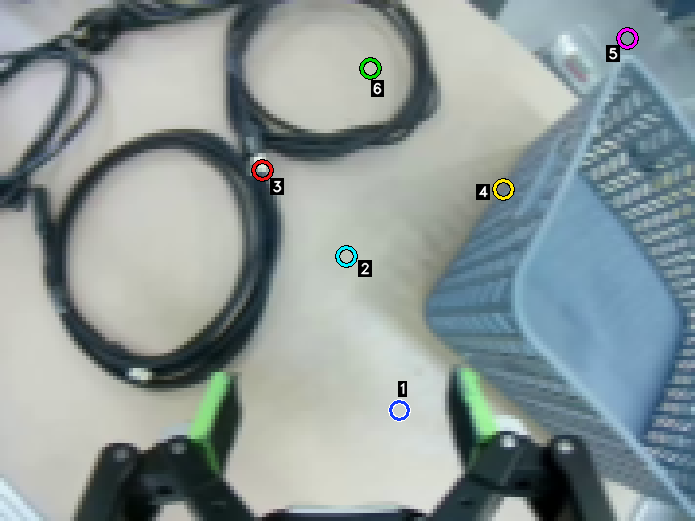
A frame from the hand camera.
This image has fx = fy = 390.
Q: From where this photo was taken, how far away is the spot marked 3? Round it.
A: The spot marked 3 sits 24 cm from the camera.
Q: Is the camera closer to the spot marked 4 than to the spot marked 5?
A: yes
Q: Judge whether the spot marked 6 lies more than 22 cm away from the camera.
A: yes
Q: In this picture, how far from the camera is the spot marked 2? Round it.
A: The camera is separated from the spot marked 2 by 26 cm.
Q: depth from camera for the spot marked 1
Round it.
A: The spot marked 1 appears at a camera distance of 25 cm.
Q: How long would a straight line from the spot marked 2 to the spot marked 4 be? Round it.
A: The actual distance between the spot marked 2 and the spot marked 4 is close to 13 cm.
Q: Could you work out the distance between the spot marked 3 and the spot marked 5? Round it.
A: A straight line from the spot marked 3 to the spot marked 5 would be 247 cm long.
